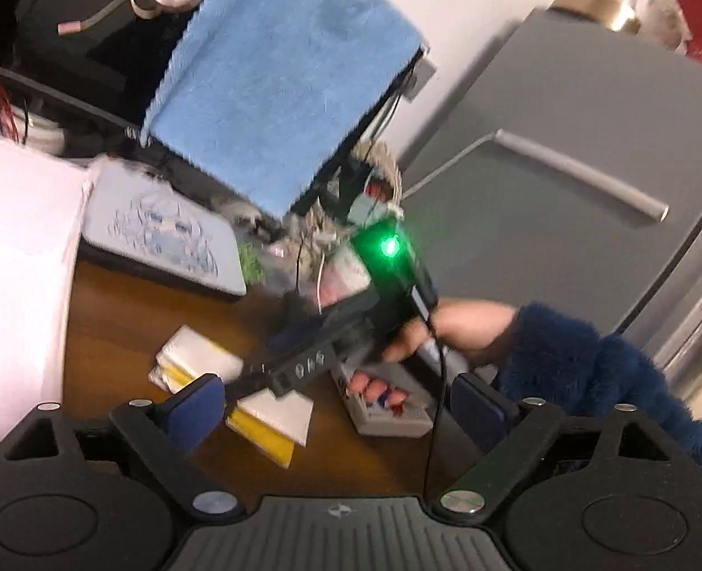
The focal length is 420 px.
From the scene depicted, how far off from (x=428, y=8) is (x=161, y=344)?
713mm

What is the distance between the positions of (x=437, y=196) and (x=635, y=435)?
641 mm

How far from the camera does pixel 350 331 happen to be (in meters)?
0.286

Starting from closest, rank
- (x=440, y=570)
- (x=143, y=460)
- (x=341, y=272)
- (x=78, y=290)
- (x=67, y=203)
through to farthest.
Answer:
(x=440, y=570) < (x=143, y=460) < (x=67, y=203) < (x=78, y=290) < (x=341, y=272)

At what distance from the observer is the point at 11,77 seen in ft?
1.158

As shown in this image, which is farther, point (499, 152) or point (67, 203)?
point (499, 152)

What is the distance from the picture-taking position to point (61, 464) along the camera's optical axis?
0.060 metres

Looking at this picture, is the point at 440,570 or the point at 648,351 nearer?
the point at 440,570

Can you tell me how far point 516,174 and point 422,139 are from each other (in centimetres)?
29.8

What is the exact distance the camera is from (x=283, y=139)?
587 mm

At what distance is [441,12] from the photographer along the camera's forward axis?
26.12 inches

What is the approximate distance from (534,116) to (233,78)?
0.453m

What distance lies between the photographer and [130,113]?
1.557 feet

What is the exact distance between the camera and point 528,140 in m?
0.577

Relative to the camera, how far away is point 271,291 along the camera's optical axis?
0.592m

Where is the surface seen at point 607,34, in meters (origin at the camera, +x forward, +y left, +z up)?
(0.498, -0.420, 0.405)

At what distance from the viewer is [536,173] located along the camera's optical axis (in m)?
0.554

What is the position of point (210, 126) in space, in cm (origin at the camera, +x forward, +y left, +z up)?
(52.6, 19.2, 21.7)

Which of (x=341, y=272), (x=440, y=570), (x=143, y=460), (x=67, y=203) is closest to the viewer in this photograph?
(x=440, y=570)

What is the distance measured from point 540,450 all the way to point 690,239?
1.560 feet

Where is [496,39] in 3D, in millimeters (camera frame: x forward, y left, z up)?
(733, -306, 510)

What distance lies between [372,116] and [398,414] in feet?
1.467

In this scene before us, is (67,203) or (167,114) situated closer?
(67,203)
